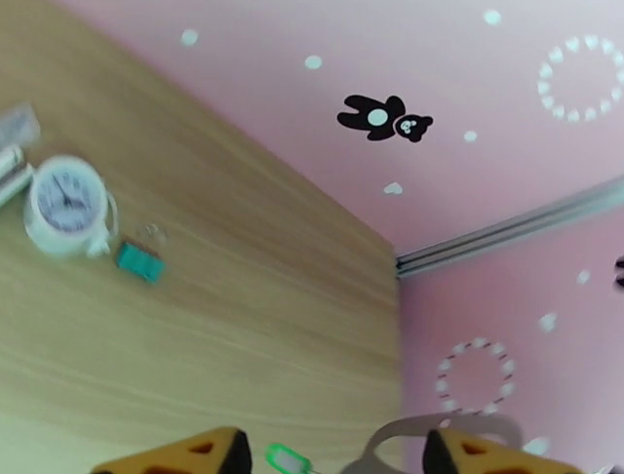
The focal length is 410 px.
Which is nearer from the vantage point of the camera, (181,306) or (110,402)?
(110,402)

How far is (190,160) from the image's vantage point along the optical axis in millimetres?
525

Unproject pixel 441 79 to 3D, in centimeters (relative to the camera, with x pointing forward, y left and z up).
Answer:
(54.1, -18.5, 23.0)

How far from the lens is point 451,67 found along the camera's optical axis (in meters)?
0.522

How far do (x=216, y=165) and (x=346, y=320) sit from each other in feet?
1.096

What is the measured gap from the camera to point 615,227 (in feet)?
2.155

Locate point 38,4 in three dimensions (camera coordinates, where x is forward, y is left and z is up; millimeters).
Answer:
(364, 369, 308)

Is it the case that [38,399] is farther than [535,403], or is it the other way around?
[535,403]

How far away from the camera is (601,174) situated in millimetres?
663

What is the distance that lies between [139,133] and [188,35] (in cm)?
15.0

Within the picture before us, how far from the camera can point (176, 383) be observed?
402 mm

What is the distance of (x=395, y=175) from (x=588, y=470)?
665 millimetres

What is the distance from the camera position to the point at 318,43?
1.644 feet

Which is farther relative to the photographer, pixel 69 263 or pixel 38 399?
pixel 69 263

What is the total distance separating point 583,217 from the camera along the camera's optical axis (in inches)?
28.21

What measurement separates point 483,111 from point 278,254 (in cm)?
39.0

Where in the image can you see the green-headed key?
(288,460)

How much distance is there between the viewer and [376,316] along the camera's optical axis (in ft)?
2.511
